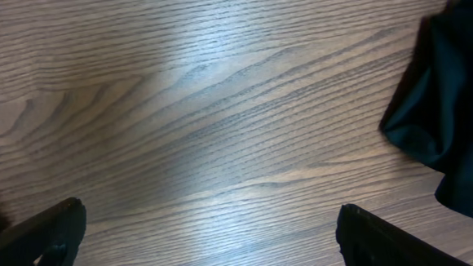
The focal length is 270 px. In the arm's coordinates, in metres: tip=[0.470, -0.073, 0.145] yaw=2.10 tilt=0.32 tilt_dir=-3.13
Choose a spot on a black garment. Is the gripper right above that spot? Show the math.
Black garment: pixel (426, 127)
Spot straight below the gripper: (185, 127)
Error right in the picture ≈ 0.238 m
Error up in the picture ≈ -0.003 m
Picture right, in the arm's axes = (cos(yaw), sin(yaw)) = (cos(2.10), sin(2.10)) = (-0.505, 0.863)
Picture up, in the arm's axes = (-sin(yaw), cos(yaw)) = (-0.863, -0.505)
Move = error right · picture right + error up · picture up = 0.238 · (-0.505, 0.863) + (-0.003) · (-0.863, -0.505) = (-0.118, 0.207) m
New position = tip + move = (0.470, -0.073) + (-0.118, 0.207) = (0.352, 0.134) m
Distance to move = √((-0.118)² + 0.207²) = 0.238 m
Lined up (within 0.02 m)? 0.238 ≥ 0.02, so no
